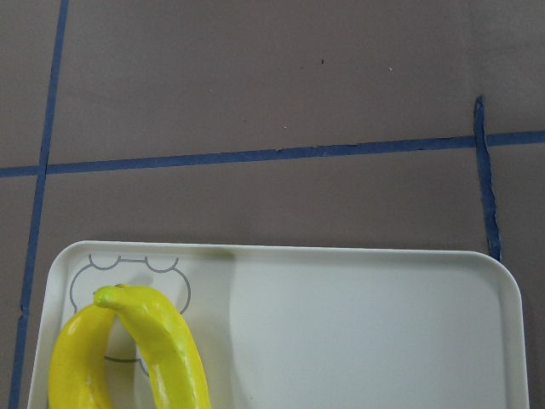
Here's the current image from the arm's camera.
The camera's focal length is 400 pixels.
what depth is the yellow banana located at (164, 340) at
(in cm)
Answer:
28.9 centimeters.
